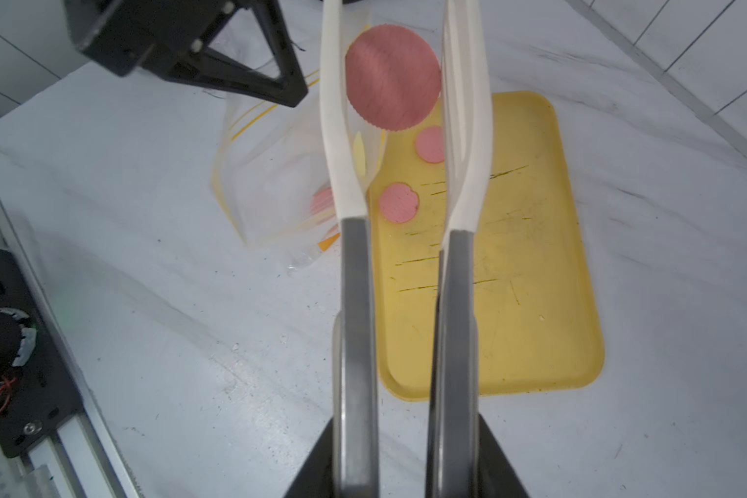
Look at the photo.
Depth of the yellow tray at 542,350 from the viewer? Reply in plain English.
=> Estimated at 32.7 cm.
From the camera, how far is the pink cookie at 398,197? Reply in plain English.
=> 36.7 cm from the camera.
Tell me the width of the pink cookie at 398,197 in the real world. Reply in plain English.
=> Around 4.4 cm, I'd say.
